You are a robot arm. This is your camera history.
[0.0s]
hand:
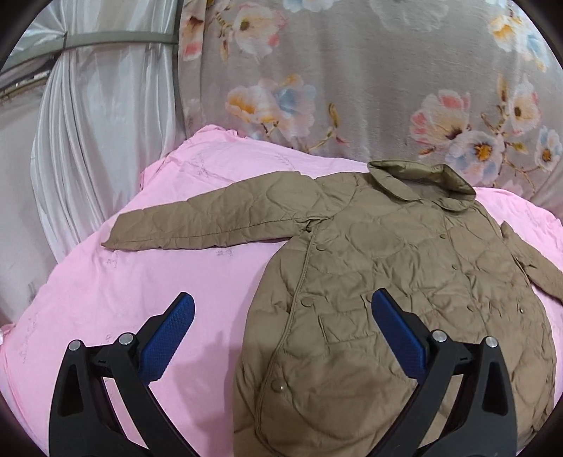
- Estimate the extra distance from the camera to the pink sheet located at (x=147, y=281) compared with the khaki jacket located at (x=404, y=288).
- 3.7 cm
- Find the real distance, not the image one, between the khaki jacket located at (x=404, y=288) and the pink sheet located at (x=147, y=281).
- 34.4 cm
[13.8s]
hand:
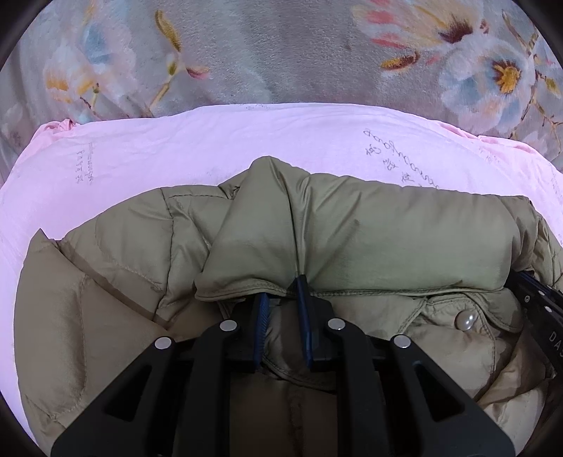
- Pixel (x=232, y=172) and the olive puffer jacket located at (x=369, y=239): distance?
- 11.7 cm
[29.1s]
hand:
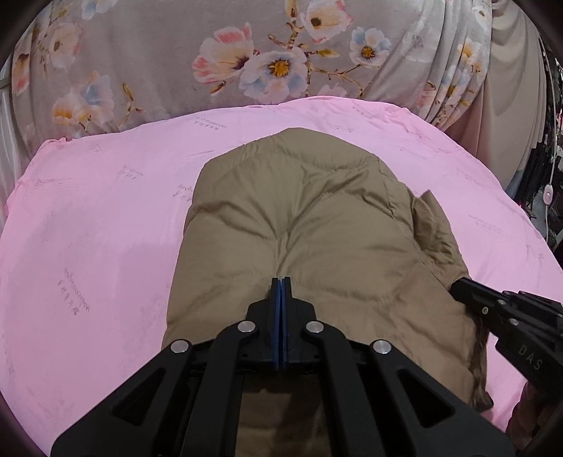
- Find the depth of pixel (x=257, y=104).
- 61.8 cm
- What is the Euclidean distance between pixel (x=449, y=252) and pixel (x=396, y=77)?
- 75.8 cm
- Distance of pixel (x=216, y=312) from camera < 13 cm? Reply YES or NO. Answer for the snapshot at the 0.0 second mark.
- NO
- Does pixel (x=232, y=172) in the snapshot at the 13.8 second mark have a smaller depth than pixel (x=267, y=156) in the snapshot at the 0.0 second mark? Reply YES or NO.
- YES
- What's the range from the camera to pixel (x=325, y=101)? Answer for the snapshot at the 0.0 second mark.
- 48.9 cm
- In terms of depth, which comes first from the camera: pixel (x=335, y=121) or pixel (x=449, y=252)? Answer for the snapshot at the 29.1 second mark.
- pixel (x=449, y=252)
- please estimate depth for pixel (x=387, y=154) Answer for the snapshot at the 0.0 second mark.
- 53.5 cm
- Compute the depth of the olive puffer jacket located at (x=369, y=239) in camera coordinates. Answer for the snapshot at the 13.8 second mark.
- 9.4 cm
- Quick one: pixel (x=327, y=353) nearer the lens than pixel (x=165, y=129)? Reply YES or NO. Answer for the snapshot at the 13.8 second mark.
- YES
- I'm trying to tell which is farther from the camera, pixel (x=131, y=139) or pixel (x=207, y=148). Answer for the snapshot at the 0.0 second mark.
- pixel (x=207, y=148)
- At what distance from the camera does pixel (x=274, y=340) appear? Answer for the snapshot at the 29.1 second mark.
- 7.3 cm
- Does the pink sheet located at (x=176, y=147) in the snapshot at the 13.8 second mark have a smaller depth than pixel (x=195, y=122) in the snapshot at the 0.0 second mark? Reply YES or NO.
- YES
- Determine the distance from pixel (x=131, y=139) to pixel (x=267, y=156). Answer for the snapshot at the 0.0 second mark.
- 35.6 cm
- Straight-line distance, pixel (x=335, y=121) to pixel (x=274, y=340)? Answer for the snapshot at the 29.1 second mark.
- 62.2 cm
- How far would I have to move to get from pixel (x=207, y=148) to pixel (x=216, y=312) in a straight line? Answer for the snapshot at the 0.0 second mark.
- 44.3 cm
